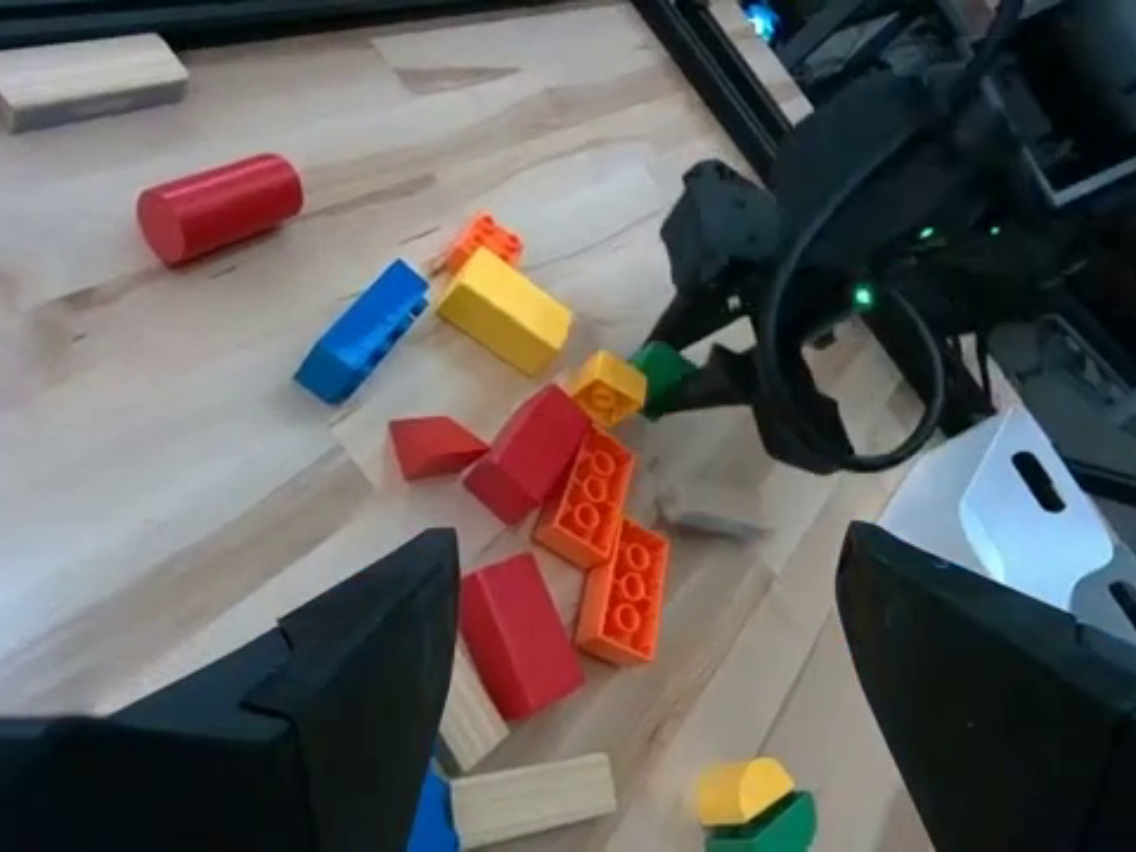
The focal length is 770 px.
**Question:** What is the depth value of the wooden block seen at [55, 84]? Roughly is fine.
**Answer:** 30 centimeters.

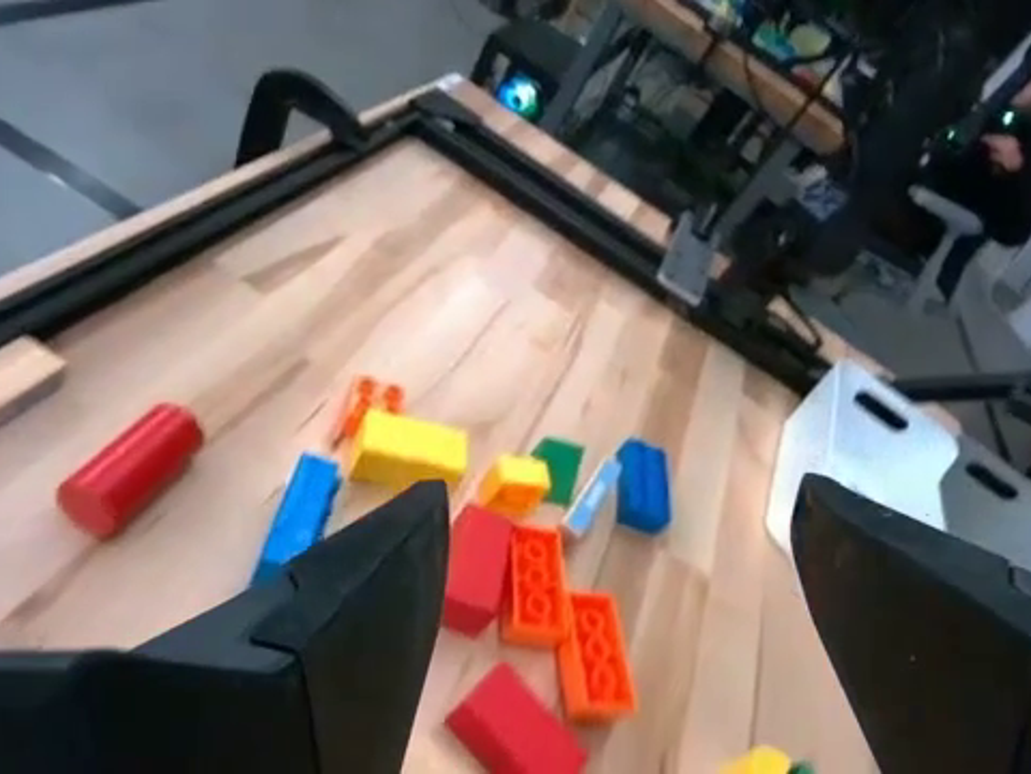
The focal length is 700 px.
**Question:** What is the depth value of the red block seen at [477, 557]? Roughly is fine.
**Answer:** 37 centimeters.

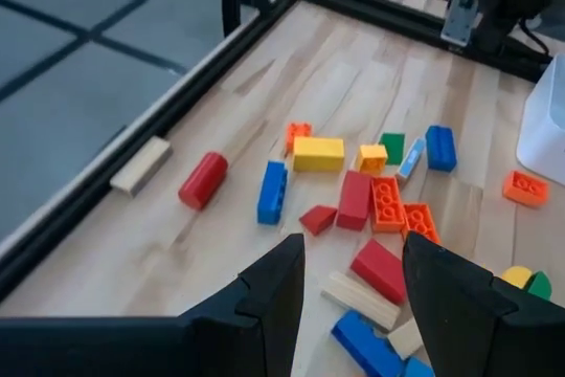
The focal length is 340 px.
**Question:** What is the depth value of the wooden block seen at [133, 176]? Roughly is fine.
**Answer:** 37 centimeters.

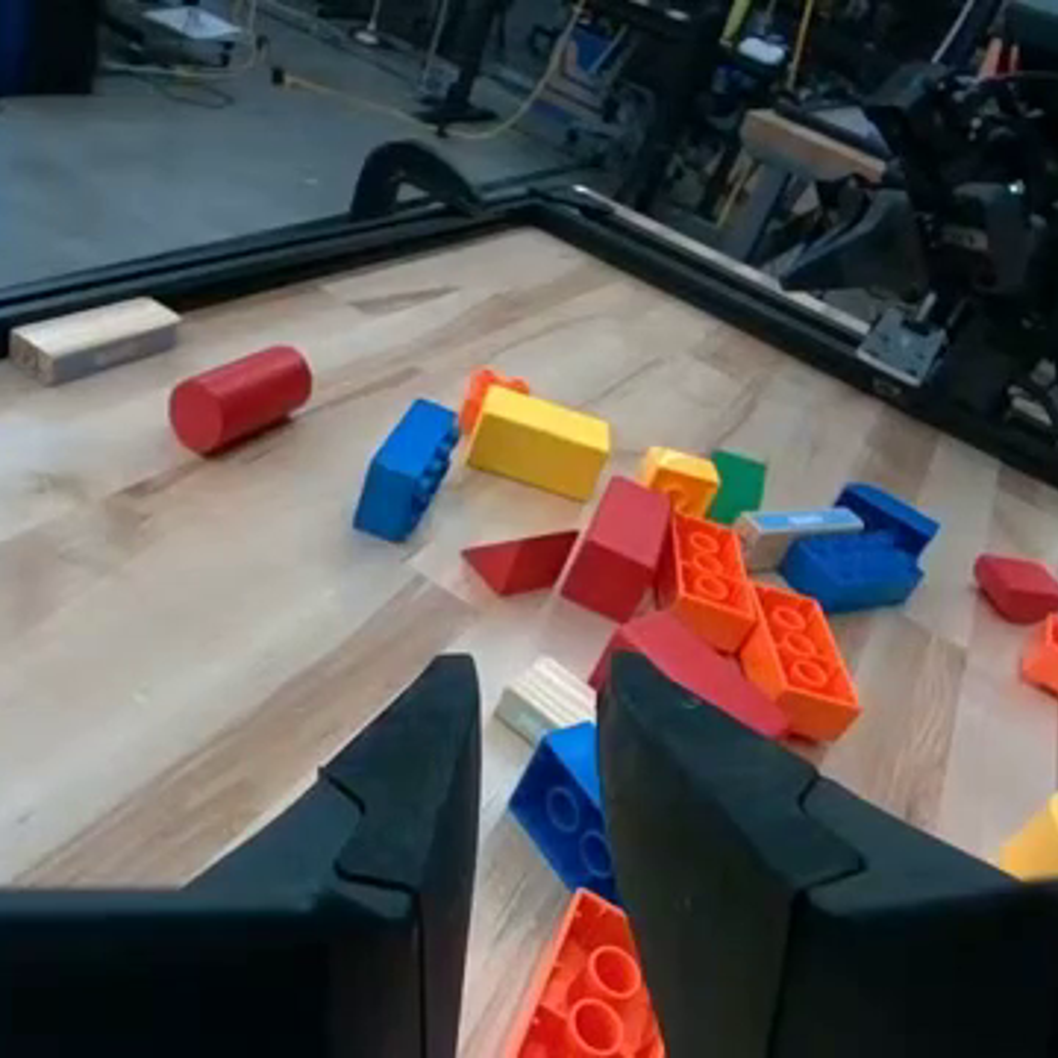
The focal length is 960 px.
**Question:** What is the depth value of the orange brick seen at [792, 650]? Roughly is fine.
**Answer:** 37 centimeters.

